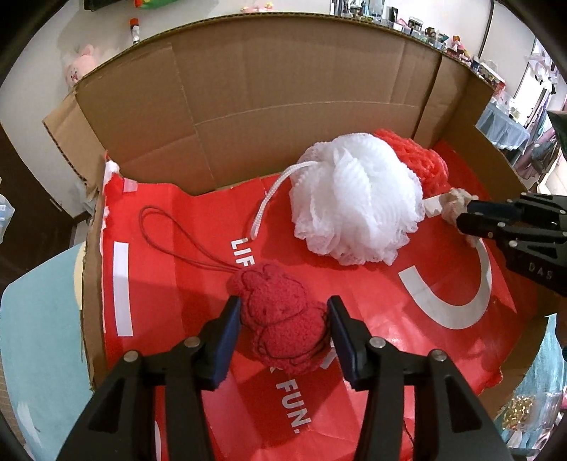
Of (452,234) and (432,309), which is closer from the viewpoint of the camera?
(432,309)

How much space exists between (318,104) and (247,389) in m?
0.203

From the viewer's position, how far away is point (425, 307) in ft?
0.443

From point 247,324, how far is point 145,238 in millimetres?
88

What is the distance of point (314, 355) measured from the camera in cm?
9.7

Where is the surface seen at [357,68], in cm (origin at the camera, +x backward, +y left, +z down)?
(-11.2, -5.3, -12.9)

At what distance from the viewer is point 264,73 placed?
10.4cm

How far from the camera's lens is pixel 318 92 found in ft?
0.416

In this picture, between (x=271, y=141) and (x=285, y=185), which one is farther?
(x=285, y=185)

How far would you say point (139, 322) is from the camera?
0.099 metres

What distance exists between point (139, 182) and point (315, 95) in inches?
5.85

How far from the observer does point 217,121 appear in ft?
0.411

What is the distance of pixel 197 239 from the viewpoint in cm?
15.4

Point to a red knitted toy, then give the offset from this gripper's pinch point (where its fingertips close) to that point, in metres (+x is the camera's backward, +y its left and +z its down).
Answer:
[284, 326], offset (0.032, 0.000, 0.004)

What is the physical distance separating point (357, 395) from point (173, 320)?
124 mm

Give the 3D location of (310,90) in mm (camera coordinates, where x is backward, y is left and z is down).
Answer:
(-124, -19, -110)

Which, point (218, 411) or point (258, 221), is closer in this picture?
point (218, 411)

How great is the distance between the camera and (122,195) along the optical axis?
0.120 meters
